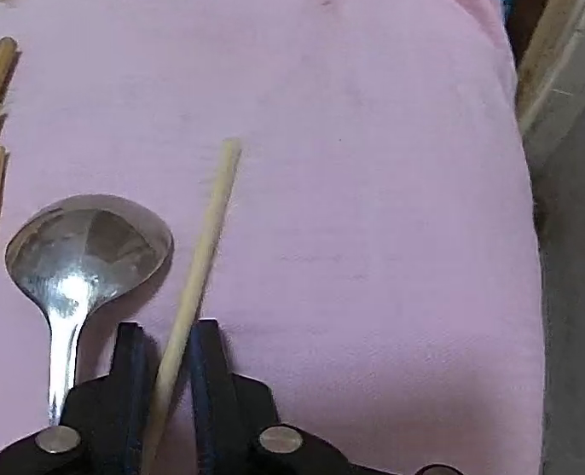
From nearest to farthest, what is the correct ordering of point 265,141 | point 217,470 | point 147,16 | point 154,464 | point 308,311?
point 217,470
point 154,464
point 308,311
point 265,141
point 147,16

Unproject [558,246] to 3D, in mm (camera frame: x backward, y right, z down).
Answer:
(-961, 542, 26)

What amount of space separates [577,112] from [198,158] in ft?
3.215

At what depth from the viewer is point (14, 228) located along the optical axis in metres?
0.134

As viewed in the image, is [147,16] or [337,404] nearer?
[337,404]

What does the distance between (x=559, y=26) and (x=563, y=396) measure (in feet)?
2.059

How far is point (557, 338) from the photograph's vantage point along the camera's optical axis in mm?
903

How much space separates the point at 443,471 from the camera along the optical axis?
77 mm

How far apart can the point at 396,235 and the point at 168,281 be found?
62 mm

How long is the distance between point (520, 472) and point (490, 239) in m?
0.065

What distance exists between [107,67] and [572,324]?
0.938 metres

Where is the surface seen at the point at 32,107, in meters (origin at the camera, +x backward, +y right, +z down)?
(-0.156, -0.085, -0.044)

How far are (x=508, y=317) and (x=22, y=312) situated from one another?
0.427 feet

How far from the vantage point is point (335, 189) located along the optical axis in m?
0.148

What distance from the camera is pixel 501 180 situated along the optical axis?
15.7 centimetres

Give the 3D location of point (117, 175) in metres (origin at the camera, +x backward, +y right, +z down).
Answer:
(-0.146, -0.051, -0.018)

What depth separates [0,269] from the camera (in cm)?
12.7

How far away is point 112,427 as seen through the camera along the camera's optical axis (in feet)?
0.271

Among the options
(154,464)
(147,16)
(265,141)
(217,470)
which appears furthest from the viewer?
(147,16)

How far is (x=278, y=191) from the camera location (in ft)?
0.482

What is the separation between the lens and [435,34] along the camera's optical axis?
0.183 metres

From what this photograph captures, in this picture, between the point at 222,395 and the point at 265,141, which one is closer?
the point at 222,395

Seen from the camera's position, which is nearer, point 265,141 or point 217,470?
point 217,470
